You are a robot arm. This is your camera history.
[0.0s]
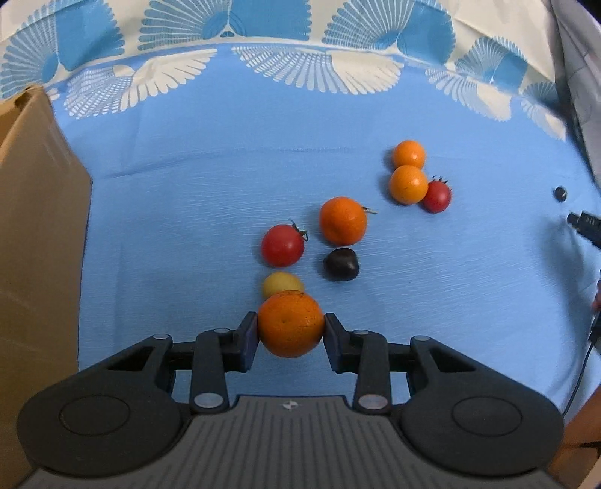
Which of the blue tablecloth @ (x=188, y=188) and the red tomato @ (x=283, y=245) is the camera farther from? blue tablecloth
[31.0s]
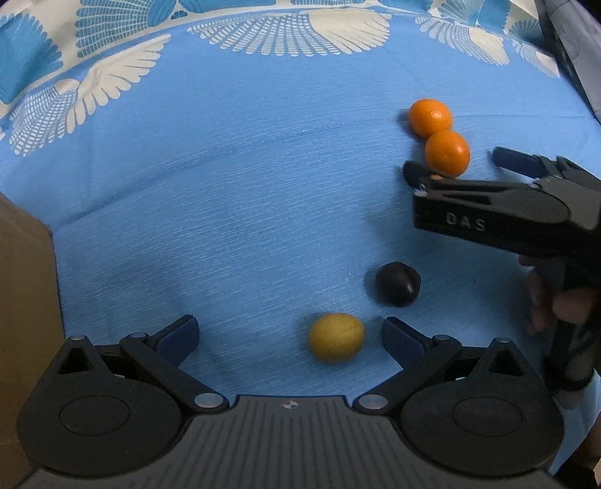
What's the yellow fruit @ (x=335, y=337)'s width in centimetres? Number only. 2.9
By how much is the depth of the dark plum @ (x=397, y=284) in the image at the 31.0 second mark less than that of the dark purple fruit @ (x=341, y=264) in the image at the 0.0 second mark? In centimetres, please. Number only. 5.8
